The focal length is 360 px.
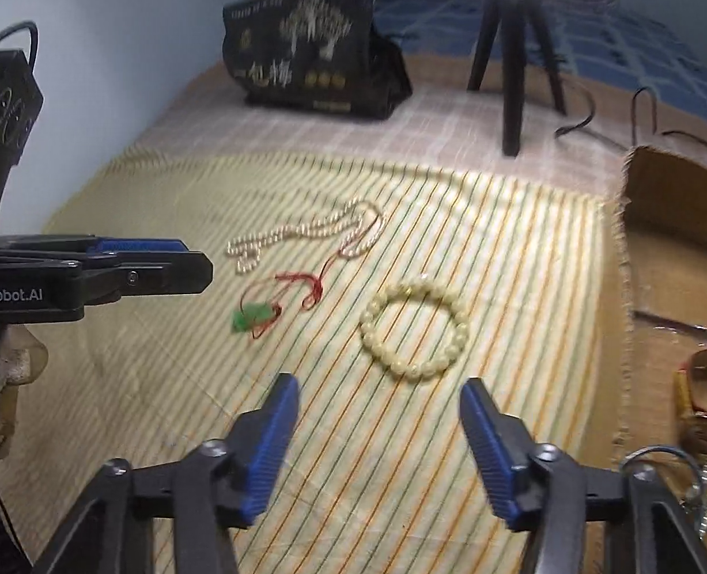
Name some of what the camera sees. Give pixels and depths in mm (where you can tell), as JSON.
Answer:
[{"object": "cream bead bracelet", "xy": [415, 329]}, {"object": "pearl necklace", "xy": [309, 234]}, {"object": "cardboard box", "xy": [623, 326], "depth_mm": 107}, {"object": "red cord", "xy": [316, 289]}]

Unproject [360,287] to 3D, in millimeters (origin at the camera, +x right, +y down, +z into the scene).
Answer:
(5, 0, 215)

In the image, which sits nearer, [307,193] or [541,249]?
[541,249]

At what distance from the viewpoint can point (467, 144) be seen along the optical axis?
0.277m

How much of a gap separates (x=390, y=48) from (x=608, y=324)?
0.303 metres

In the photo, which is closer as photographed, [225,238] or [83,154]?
[225,238]

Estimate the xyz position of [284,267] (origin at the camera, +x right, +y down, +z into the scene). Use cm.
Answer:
(-4.7, -1.3, 23.8)

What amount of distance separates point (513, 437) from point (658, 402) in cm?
13.0

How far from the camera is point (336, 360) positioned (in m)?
0.190

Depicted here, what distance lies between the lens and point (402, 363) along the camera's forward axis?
0.179 metres

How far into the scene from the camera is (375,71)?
28.9 cm

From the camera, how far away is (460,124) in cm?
29.8

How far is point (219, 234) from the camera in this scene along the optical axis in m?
0.275

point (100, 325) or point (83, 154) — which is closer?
point (100, 325)

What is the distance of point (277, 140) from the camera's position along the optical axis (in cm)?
33.7

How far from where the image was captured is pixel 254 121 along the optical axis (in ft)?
1.241

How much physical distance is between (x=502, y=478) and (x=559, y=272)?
6.25 inches

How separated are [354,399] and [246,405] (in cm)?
6.2
